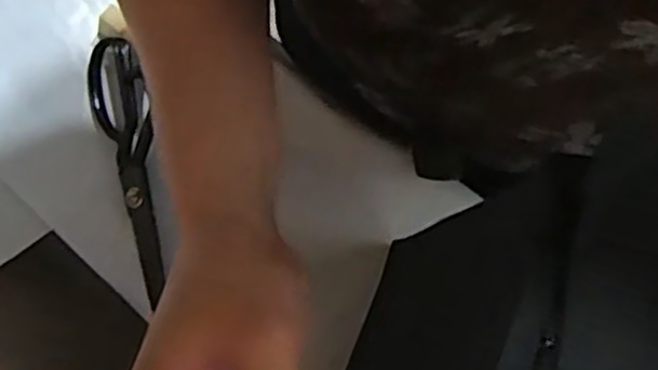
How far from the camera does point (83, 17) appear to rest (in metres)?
0.615

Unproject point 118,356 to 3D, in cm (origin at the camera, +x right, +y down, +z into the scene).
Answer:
(-17.1, 13.9, 57.9)

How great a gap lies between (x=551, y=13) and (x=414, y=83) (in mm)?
92

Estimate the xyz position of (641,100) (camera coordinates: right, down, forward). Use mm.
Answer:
(139, -38, 350)

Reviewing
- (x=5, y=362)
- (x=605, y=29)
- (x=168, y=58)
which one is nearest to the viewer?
(x=605, y=29)

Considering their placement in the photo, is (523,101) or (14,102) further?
(14,102)

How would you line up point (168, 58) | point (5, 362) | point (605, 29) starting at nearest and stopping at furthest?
point (605, 29) < point (168, 58) < point (5, 362)

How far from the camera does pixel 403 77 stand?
355 mm

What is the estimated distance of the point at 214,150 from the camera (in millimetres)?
298

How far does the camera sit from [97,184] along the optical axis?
1.939 ft

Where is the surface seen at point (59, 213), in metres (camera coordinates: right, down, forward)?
(-0.219, 0.023, 0.576)

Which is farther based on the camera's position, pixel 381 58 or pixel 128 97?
pixel 128 97

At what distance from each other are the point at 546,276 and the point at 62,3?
0.497m

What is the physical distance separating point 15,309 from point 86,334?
0.195 feet

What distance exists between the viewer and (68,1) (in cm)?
61.4

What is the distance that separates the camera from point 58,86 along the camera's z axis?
0.599 m

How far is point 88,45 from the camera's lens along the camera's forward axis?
61.0 centimetres

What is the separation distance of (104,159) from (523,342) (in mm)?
426

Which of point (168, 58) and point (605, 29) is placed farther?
point (168, 58)

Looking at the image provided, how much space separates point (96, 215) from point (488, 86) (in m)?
0.366

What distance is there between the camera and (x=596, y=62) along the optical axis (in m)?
0.312

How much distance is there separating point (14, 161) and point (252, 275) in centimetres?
39.0

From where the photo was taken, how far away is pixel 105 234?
1.932 feet
